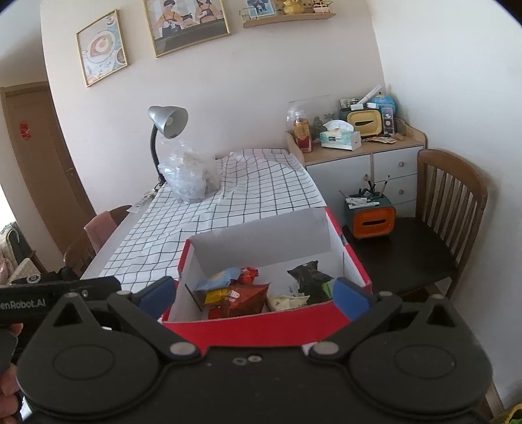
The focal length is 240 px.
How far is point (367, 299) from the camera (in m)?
0.087
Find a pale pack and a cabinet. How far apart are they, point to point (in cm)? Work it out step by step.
Pale pack: pixel (287, 301), depth ≈ 34.6 cm
Cabinet: pixel (365, 163), depth ≈ 92.2 cm
Offset across the image ≈ 54.7 cm
Depth offset = 92.2 - 34.6 = 57.6 cm
Distance = √(offset across the image² + depth offset²) = √(54.7² + 57.6²) = 79.4 cm
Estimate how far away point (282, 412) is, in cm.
3.7
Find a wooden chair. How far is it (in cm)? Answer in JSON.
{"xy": [450, 209], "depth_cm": 76.4}
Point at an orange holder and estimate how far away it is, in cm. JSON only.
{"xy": [372, 219], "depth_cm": 86.9}
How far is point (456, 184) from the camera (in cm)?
70.6
